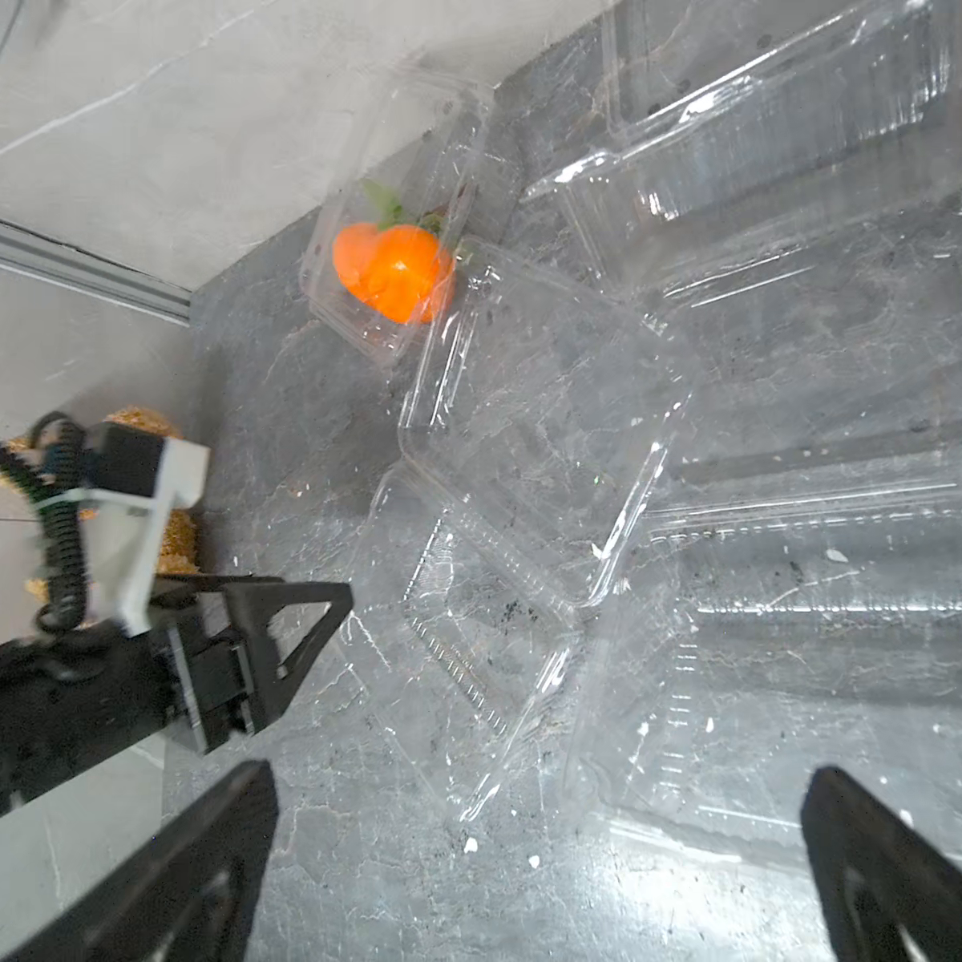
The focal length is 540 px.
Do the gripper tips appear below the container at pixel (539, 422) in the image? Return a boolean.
true
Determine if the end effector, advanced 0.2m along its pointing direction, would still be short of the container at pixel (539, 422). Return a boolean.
true
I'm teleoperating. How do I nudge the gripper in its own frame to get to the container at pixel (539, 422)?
left 0.007m; down 0.038m; forward 0.272m
